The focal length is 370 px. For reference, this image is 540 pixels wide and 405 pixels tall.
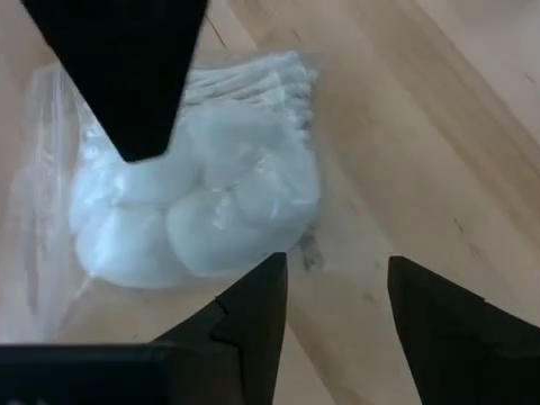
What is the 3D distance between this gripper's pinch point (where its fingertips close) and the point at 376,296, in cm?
2.7

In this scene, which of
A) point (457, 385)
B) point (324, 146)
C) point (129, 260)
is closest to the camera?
point (457, 385)

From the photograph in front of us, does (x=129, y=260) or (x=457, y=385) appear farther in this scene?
(x=129, y=260)

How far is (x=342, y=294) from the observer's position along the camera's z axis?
126 mm

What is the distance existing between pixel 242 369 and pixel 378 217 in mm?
88

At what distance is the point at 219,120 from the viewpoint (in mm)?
134

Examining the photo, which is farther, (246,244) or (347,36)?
(347,36)

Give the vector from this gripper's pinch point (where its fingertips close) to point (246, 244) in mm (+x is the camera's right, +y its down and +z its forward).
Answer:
(-28, -6, 16)

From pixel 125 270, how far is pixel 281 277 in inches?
2.19

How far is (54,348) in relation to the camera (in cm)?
3.8

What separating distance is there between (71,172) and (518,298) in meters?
0.17

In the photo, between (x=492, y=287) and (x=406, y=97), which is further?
(x=406, y=97)

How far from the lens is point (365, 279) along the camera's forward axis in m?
0.13

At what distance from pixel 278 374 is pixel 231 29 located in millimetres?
138

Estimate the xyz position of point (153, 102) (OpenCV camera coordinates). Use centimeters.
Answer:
(-2.7, -2.4, 8.9)

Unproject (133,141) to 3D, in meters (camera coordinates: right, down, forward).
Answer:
(-0.034, -0.015, 0.095)

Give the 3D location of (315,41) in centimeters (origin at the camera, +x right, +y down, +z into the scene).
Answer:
(2.0, -7.0, 15.7)

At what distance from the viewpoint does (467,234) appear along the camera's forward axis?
0.431 feet

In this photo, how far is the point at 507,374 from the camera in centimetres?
5.0

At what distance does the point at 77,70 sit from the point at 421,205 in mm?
116

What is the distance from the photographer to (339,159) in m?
0.14

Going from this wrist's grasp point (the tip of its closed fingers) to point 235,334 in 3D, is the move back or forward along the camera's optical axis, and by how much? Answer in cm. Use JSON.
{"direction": "back", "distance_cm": 4.6}

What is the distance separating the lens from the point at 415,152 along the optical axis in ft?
0.46

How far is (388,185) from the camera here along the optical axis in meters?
0.14

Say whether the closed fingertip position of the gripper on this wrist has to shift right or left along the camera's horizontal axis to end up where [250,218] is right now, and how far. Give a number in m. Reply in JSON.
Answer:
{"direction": "left", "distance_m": 0.027}

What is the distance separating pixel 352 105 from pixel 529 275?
94 mm

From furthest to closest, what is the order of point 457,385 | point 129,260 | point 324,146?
point 324,146 > point 129,260 > point 457,385
